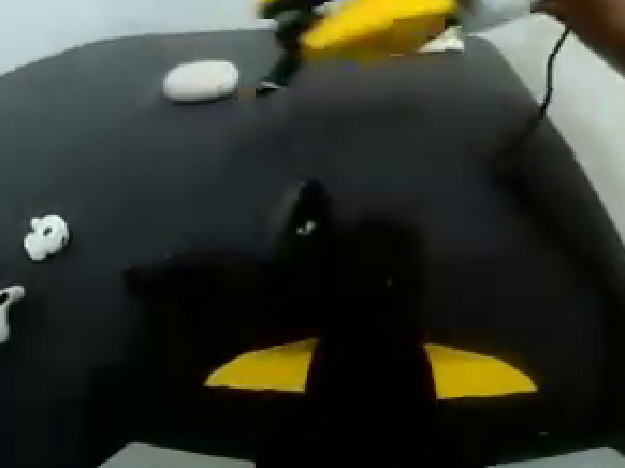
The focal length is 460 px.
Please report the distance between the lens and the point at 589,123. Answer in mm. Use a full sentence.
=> The point at 589,123 is at a depth of 646mm.
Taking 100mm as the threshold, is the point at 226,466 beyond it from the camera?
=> no
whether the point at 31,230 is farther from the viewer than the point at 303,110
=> no
